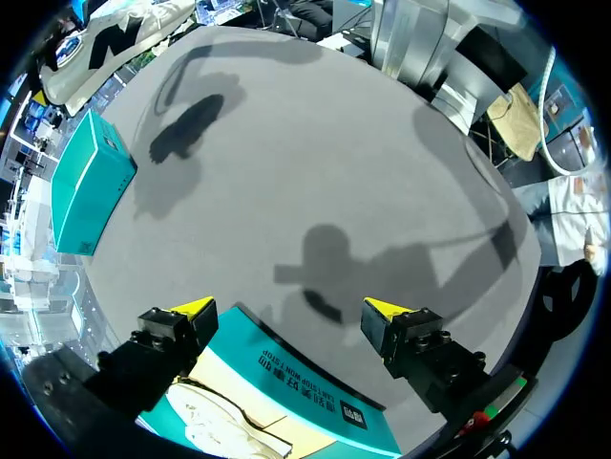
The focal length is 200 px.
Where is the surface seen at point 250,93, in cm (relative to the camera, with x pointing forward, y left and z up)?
(37.7, 11.3, 31.0)

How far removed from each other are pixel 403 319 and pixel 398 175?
0.319 metres

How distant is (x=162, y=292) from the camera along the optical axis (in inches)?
12.56

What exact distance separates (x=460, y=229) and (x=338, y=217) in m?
0.254

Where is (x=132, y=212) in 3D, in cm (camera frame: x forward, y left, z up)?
(35.1, 39.2, 3.9)

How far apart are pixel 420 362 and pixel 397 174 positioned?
1.120 feet

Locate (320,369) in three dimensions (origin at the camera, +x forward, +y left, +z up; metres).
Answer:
(0.284, -0.035, -0.239)

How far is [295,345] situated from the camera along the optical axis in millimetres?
294

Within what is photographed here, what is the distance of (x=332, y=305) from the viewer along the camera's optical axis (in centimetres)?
30.2

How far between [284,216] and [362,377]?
318 millimetres

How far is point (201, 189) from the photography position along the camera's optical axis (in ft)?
1.133

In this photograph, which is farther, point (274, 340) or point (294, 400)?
point (274, 340)

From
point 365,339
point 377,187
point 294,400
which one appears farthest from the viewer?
point 377,187

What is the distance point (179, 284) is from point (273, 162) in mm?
287

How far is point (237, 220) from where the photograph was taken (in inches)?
13.06

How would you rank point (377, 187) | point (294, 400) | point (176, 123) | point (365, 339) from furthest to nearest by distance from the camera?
point (176, 123) → point (377, 187) → point (365, 339) → point (294, 400)

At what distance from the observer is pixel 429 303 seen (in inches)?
11.39

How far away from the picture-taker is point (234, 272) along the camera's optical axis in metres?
0.318

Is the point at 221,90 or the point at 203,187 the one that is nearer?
the point at 203,187

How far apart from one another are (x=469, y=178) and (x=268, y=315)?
0.492 metres

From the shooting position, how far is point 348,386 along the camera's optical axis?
0.274m

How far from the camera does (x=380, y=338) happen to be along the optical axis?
8.5cm
